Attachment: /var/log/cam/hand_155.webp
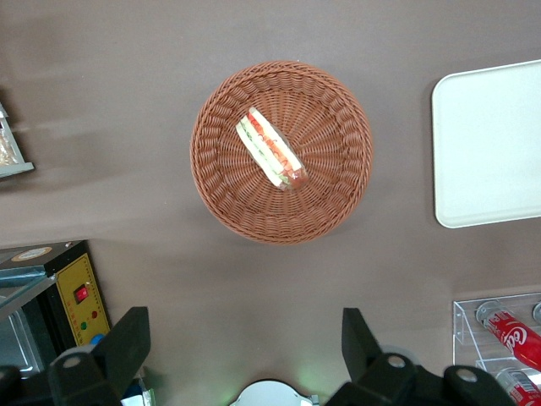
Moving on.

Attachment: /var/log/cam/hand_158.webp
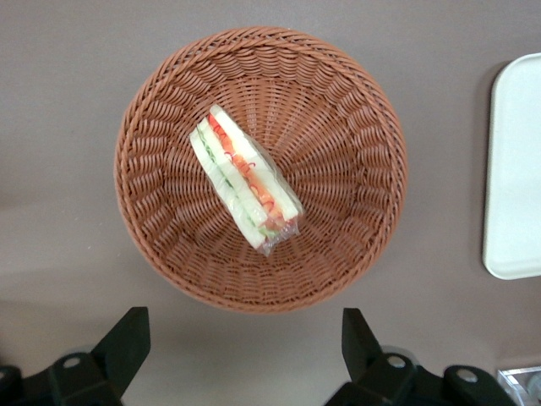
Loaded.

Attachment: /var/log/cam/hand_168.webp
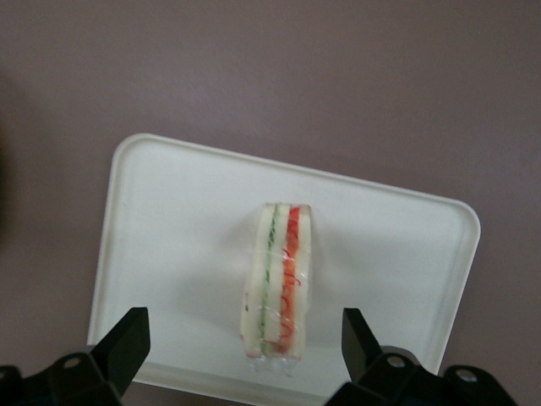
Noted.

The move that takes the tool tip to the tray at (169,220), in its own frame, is 9.5 cm left, 0.9 cm up and 18.5 cm forward.
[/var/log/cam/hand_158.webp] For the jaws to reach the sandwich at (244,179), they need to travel 1.1 cm left, 5.6 cm up and 12.9 cm forward.
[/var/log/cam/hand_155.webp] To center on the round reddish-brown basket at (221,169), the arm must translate left.
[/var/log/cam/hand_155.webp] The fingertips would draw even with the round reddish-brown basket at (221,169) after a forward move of 42.9 cm.
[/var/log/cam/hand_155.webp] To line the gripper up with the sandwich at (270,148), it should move 1.1 cm right and 8.4 cm up.
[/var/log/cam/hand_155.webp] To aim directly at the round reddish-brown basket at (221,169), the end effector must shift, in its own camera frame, up.
